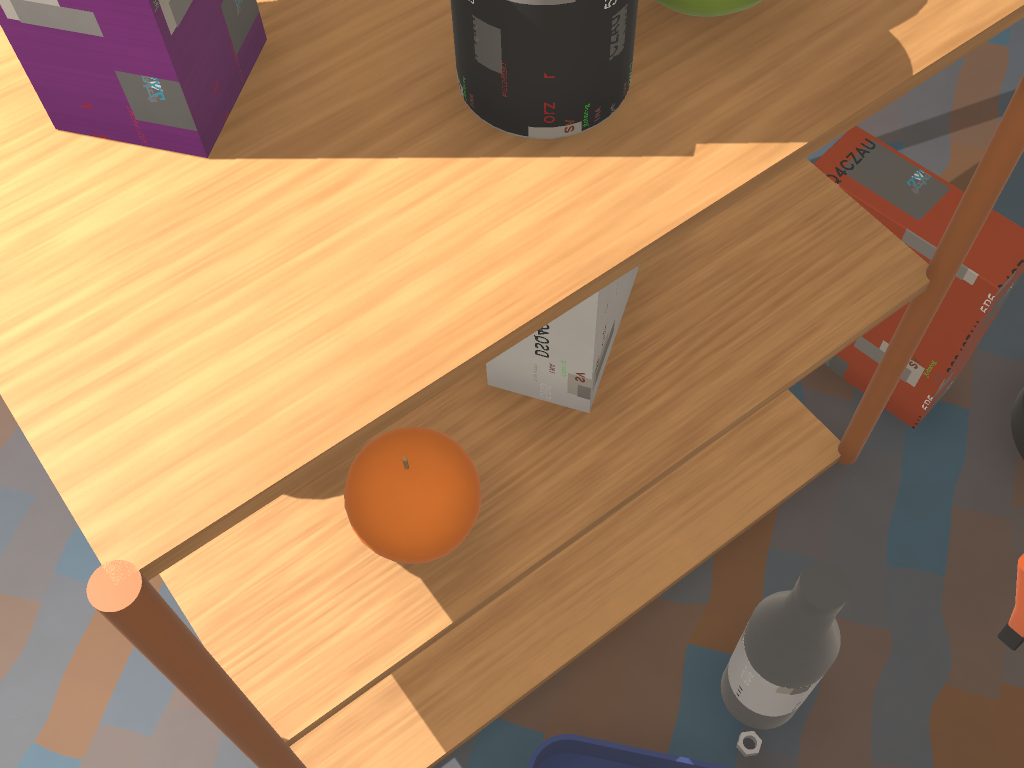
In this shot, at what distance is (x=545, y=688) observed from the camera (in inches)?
34.71

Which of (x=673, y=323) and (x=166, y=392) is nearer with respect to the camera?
(x=166, y=392)

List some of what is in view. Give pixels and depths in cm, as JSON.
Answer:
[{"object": "bottle", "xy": [786, 648], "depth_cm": 72.8}]

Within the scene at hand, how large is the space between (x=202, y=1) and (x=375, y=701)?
0.578 metres

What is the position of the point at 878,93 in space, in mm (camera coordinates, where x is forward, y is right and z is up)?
(484, 155, 123)

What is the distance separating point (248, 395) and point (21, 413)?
0.082m

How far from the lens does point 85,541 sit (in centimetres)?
95.1

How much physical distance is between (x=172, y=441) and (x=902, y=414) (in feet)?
2.407

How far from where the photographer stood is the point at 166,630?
41.0 cm

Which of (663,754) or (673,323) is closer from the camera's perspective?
(673,323)

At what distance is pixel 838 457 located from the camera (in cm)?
96.3

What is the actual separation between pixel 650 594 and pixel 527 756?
0.157 m

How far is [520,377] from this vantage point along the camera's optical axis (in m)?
0.689

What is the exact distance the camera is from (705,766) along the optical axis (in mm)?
807

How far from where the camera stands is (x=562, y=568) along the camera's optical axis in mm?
919

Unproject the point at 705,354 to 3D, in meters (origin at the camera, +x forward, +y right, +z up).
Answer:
(0.719, 0.121, 0.019)

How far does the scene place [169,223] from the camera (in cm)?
45.8

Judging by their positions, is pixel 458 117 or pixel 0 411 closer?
pixel 458 117
